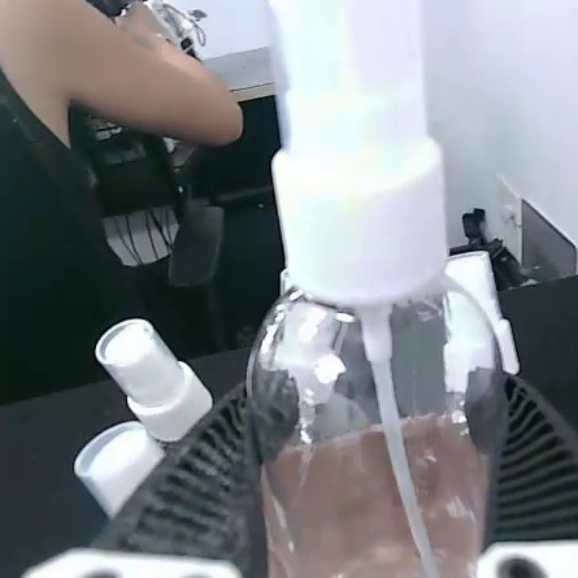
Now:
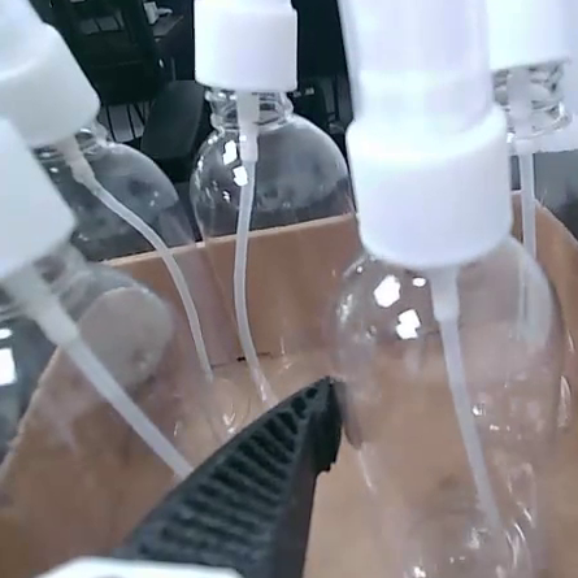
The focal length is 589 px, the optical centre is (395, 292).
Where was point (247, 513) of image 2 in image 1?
on the gripper
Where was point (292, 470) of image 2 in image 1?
on the gripper
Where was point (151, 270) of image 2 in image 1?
hidden
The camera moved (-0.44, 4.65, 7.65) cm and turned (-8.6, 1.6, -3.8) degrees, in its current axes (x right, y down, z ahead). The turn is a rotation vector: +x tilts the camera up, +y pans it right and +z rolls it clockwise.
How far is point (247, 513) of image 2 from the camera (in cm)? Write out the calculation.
Match in image 1: it moves with the camera, so can't triangulate
Depth by eye ≈ 9.1 cm
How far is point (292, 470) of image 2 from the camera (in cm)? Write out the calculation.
Match in image 1: it moves with the camera, so can't triangulate
Depth by eye ≈ 10.0 cm
